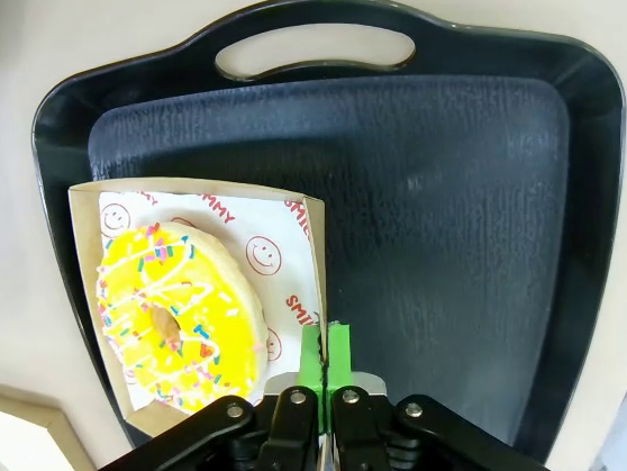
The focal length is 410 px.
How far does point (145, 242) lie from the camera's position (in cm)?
16.0

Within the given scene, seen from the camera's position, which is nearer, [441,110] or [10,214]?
[441,110]

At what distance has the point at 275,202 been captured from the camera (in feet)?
0.515

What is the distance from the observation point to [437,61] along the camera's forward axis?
16.2 centimetres

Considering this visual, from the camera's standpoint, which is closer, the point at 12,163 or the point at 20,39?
the point at 20,39

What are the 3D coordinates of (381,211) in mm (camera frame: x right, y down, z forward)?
(33, -11, 194)

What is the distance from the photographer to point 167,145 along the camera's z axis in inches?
7.45

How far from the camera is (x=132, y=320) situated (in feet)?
0.568

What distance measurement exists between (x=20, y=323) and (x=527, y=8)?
0.375 meters

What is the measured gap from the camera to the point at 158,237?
0.158 m

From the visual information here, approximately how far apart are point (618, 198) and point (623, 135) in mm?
31

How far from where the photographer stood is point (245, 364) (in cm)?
16.3

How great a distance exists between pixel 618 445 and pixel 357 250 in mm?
1898

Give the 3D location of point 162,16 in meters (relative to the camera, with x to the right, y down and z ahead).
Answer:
(-0.074, -0.107, 0.170)

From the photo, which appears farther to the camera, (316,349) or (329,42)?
(329,42)

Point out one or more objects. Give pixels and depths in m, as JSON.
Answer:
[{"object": "box", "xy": [283, 242], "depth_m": 0.156}]

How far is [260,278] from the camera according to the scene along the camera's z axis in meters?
0.163

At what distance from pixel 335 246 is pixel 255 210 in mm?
58
